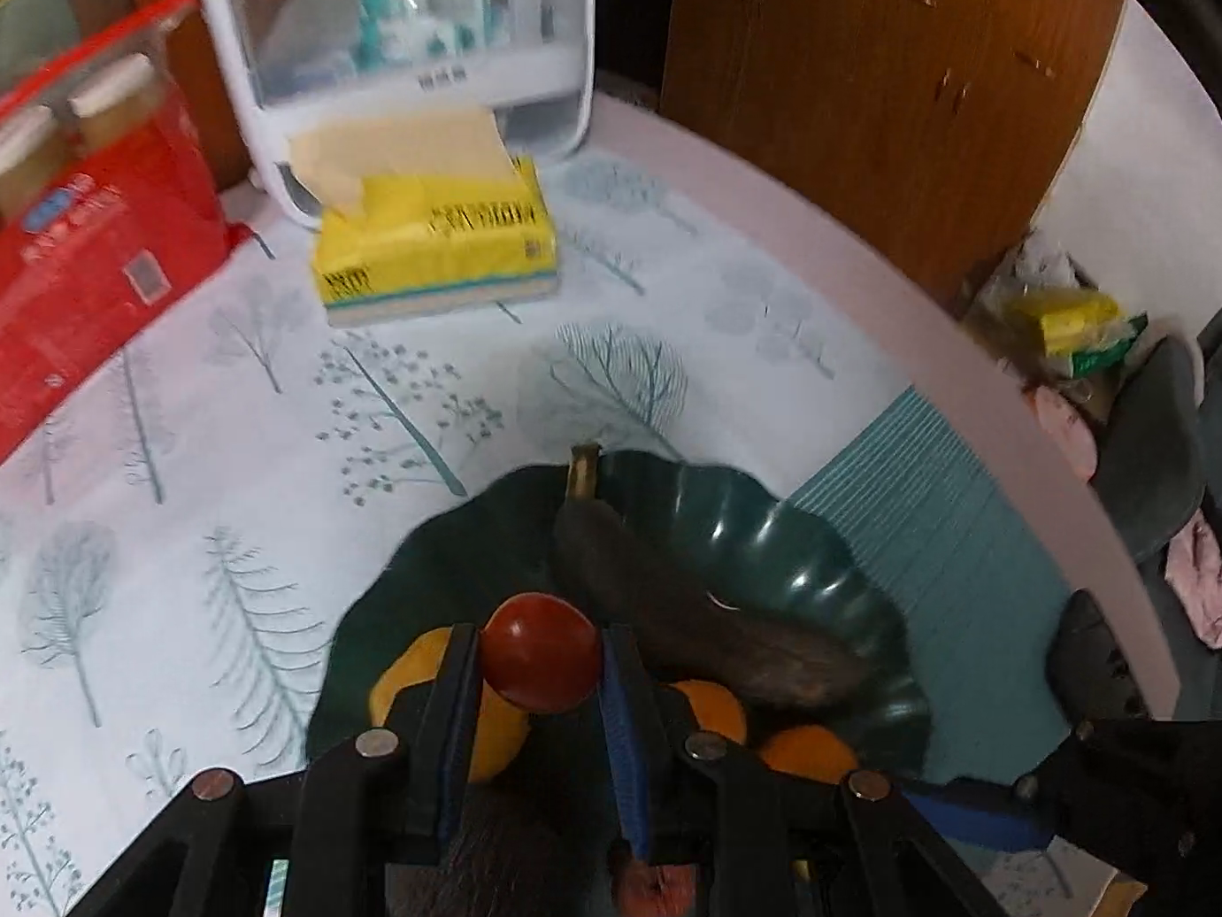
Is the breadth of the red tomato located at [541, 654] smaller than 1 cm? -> no
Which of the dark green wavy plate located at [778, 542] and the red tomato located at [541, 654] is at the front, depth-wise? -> the red tomato
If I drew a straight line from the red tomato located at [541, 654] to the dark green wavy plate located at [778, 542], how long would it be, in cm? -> ~14.2 cm
